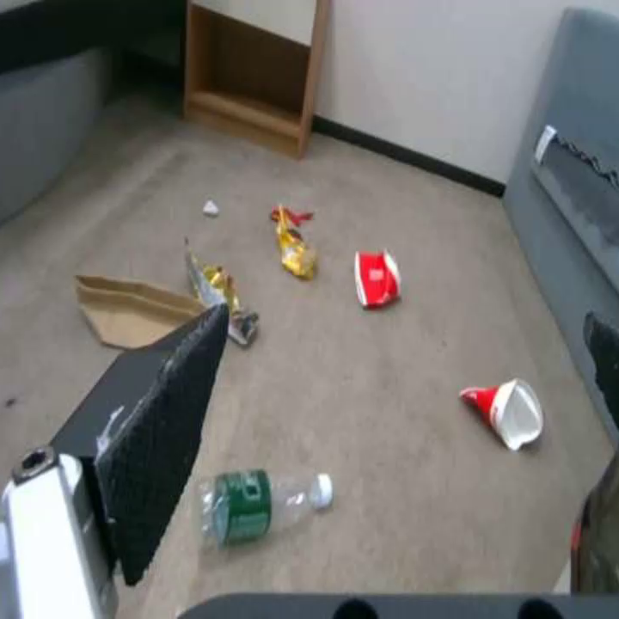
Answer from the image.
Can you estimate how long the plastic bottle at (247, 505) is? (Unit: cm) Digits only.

16.4

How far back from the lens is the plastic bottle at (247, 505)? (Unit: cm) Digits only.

46.5

